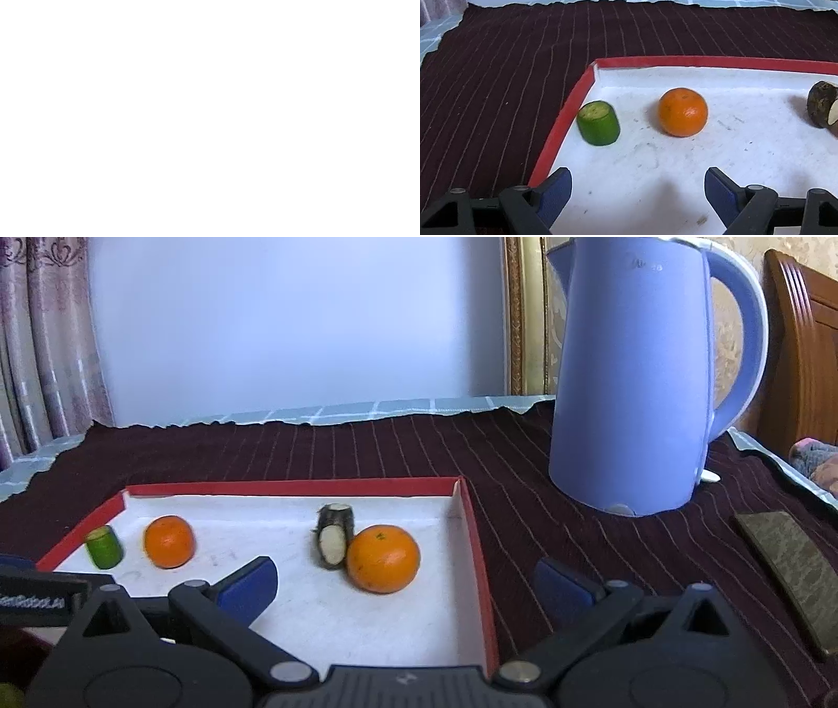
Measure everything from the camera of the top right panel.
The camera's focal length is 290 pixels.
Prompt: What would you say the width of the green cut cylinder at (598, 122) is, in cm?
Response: 3.3

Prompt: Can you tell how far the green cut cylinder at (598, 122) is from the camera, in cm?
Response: 22.8

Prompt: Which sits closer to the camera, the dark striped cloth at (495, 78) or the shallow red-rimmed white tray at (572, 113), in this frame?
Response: shallow red-rimmed white tray

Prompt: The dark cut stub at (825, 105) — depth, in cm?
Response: 21.5

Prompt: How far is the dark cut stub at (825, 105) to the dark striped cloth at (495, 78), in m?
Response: 0.378

